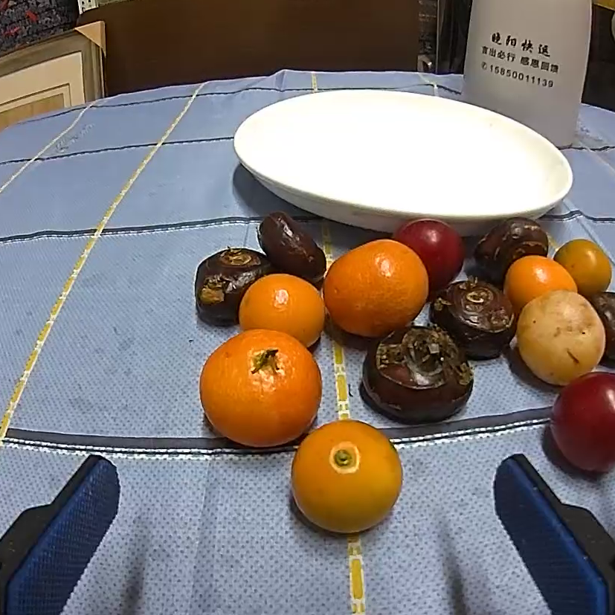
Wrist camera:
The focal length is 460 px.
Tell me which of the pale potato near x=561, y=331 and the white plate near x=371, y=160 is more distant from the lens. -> The white plate.
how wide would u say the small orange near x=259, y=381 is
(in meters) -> About 0.044 m.
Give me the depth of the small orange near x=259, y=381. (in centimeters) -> About 15.4 cm.
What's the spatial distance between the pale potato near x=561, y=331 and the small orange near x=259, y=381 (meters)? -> About 0.126 m.
